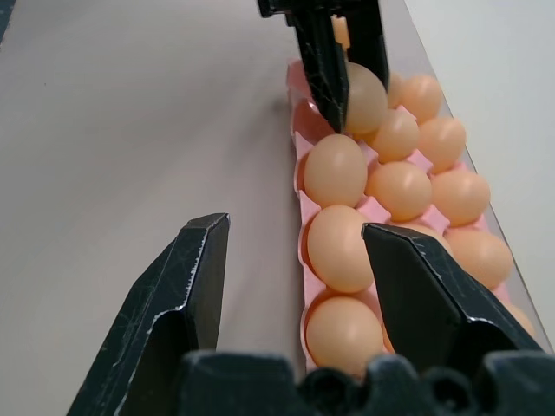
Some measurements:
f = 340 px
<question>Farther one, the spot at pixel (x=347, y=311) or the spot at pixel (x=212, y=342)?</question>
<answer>The spot at pixel (x=347, y=311).</answer>
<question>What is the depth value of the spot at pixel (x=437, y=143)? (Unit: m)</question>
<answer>0.250 metres.</answer>
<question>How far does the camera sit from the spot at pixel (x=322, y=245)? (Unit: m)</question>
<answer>0.181 metres.</answer>
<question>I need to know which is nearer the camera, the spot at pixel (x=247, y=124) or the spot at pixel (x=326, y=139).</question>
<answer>The spot at pixel (x=326, y=139).</answer>
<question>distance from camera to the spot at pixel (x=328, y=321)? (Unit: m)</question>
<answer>0.161 metres.</answer>
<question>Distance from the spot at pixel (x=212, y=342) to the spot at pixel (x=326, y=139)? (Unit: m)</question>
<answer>0.164 metres.</answer>
